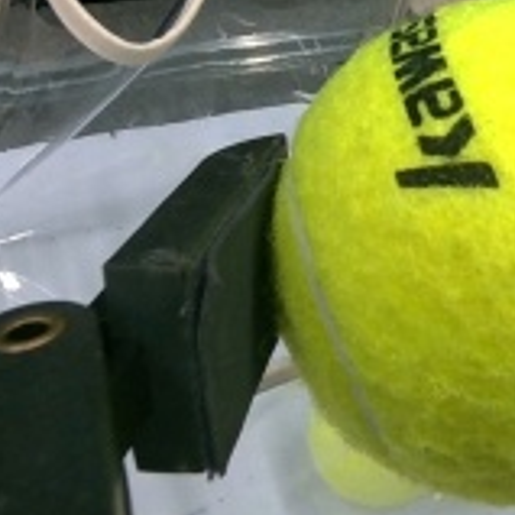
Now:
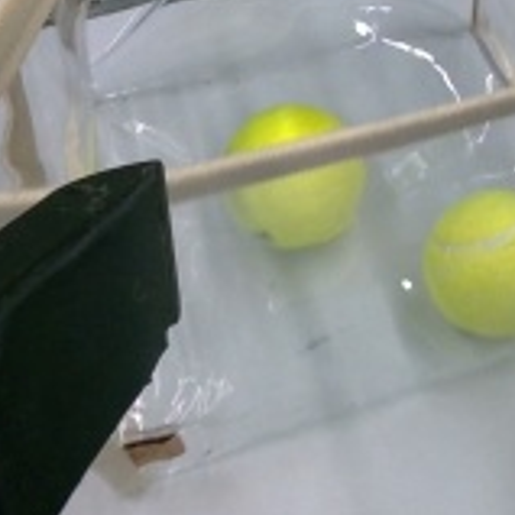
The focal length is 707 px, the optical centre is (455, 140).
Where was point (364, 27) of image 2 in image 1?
hidden
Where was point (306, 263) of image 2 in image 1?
hidden
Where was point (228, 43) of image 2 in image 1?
[113, 186]
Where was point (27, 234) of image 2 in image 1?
on the gripper
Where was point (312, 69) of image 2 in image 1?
hidden
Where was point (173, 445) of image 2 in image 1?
out of view
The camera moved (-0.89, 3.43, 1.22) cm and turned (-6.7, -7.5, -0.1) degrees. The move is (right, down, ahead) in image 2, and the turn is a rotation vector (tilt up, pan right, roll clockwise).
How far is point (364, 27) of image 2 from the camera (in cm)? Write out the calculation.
Same point in image 1: hidden, so can't triangulate
Estimated depth: about 43.4 cm
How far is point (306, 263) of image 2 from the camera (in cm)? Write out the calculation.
Same point in image 1: hidden, so can't triangulate
Estimated depth: about 35.0 cm
